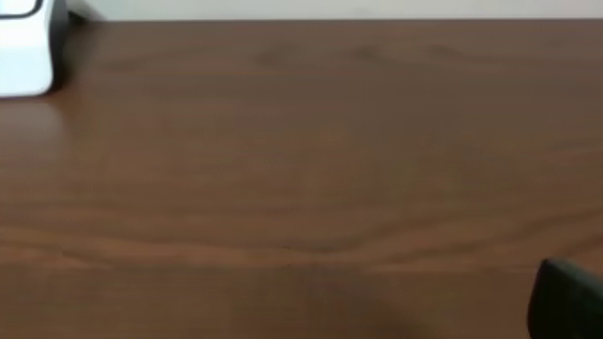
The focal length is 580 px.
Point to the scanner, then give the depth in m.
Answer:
(2, 29), 0.419 m

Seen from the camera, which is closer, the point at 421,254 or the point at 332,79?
the point at 421,254

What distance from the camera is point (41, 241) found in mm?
328

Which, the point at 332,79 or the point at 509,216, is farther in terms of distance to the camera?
the point at 332,79

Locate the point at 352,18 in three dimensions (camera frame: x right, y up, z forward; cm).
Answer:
(5.2, 15.7, 60.0)

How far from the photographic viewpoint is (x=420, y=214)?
0.366 meters

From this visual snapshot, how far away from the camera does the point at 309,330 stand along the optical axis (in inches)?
11.58

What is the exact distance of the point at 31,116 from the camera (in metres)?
0.430

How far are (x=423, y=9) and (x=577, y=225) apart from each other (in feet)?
1.010

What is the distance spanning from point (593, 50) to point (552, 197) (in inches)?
9.56

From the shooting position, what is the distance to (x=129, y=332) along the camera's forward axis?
285 mm

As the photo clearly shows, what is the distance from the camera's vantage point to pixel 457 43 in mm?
565

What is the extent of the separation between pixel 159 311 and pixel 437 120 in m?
0.260

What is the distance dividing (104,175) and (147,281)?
101mm

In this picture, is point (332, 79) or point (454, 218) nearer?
point (454, 218)

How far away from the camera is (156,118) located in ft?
1.437

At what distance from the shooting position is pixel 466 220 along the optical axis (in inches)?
14.34

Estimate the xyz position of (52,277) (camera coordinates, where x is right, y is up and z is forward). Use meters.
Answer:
(-0.136, -0.059, 0.308)
